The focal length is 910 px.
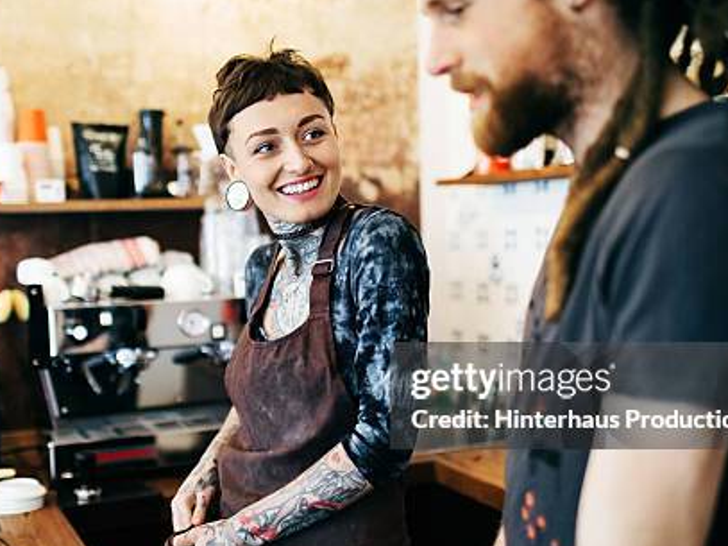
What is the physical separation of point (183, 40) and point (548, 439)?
262 centimetres

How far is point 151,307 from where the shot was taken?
2.66 meters

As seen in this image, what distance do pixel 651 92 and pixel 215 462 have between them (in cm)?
142

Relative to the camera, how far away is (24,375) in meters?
2.99

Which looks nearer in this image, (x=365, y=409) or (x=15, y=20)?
(x=365, y=409)

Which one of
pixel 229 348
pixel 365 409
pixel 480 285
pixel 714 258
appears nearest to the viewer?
pixel 714 258

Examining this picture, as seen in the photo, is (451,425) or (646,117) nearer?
(646,117)

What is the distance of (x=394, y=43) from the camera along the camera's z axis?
11.7 ft

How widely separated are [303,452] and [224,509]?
0.27m

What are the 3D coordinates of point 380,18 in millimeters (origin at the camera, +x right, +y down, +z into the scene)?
(61, -985, 3533)

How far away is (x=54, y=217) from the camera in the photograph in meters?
3.00

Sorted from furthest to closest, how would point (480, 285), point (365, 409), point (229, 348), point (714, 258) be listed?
point (480, 285) → point (229, 348) → point (365, 409) → point (714, 258)

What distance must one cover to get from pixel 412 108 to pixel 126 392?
1648 millimetres

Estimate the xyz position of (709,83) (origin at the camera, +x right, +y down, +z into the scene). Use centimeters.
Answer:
(34, -19, 94)

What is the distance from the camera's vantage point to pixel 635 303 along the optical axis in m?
0.73

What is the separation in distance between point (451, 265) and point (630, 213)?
9.01ft

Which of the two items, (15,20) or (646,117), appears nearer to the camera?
(646,117)

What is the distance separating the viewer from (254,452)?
1.81m

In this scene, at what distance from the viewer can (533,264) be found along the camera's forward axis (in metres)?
3.05

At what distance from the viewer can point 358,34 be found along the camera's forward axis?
350 cm

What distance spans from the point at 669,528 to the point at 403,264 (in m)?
0.95

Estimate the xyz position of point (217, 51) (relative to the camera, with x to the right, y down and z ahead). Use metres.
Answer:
(-0.53, -0.80, 3.25)

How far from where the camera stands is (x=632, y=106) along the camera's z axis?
0.80 meters
